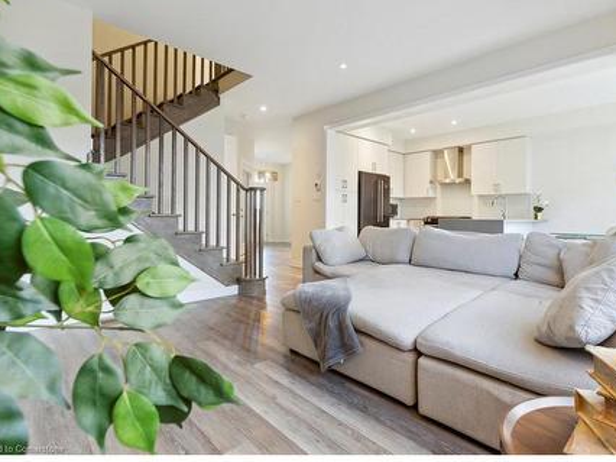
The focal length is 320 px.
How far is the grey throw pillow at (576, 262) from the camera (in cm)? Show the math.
Endpoints: (568, 241), (568, 282)
Real size ≈ 27.8 cm
Size in pixels = 282 - 241 = 41 px
Distance = focal length · real size / size in pixels = 320 · 27.8 / 41 = 217.0 cm
